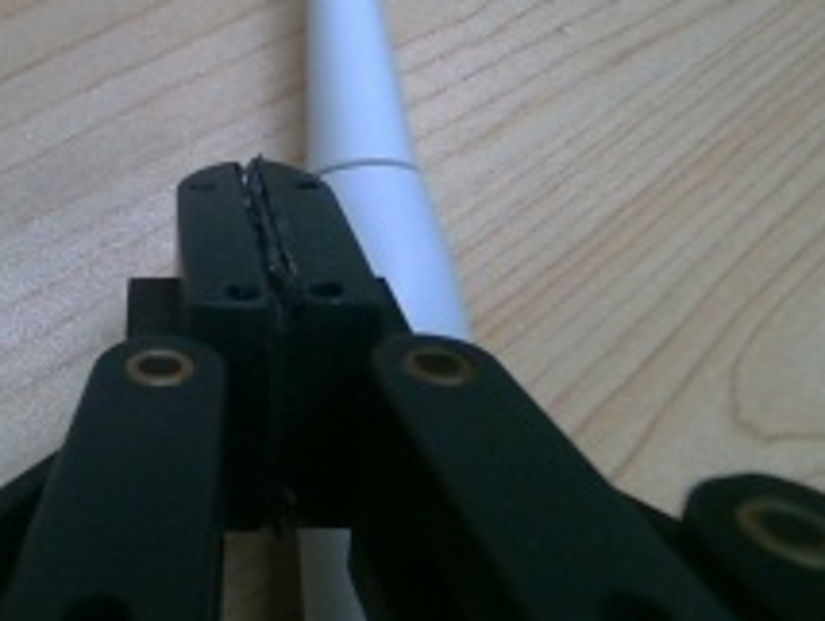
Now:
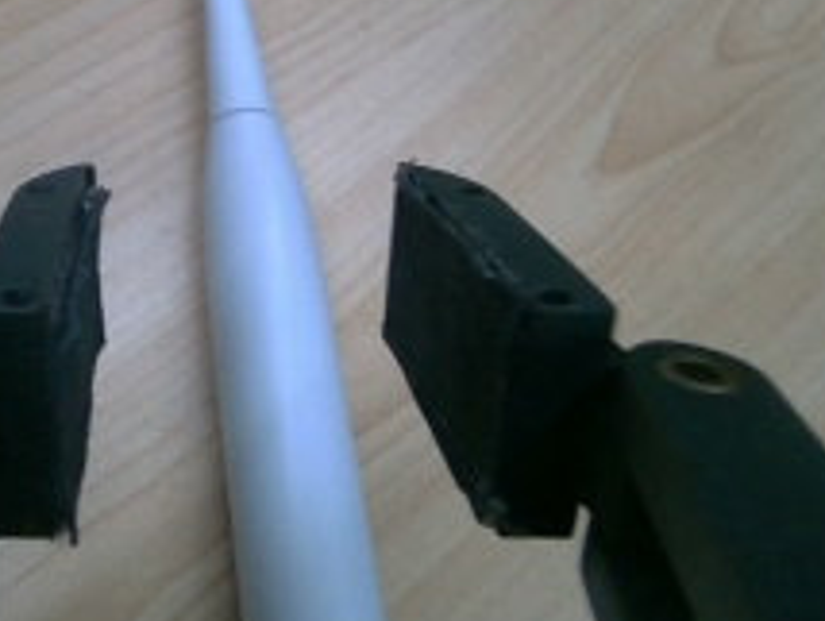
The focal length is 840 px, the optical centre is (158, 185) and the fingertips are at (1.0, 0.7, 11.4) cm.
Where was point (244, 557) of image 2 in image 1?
out of view
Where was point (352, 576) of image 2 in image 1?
out of view
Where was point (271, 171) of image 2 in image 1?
[420, 266]
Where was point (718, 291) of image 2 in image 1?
out of view
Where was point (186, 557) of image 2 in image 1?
out of view
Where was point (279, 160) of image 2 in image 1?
[432, 245]
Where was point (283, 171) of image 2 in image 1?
[438, 266]
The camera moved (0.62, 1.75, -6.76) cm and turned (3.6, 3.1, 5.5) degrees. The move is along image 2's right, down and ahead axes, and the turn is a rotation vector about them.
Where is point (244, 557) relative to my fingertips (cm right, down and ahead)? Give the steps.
In image 1: out of view, so can't triangulate
Depth by eye ≈ 15.2 cm
Right of the camera = (x - centre x) * depth / focal length = (244 - 158) * 15.2 / 840 = 1.6 cm
Down from the camera = (y - centre y) * depth / focal length = (557 - 185) * 15.2 / 840 = 6.7 cm
From the fingertips = (right, down, depth) - fingertips = (1.6, 6.7, 15.2) - (1.0, 0.7, 11.4) = (0.6, 6.0, 3.8) cm
Would the fingertips close on that exact spot? no
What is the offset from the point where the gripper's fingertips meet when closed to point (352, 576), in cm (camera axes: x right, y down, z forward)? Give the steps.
In image 1: out of view, so can't triangulate
Depth by eye ≈ 14.7 cm
Right of the camera = (x - centre x) * depth / focal length = (352 - 158) * 14.7 / 840 = 3.4 cm
Down from the camera = (y - centre y) * depth / focal length = (576 - 185) * 14.7 / 840 = 6.8 cm
From the fingertips = (right, down, depth) - fingertips = (3.4, 6.8, 14.7) - (1.0, 0.7, 11.4) = (2.4, 6.1, 3.3) cm
Would the fingertips close on that exact spot? no
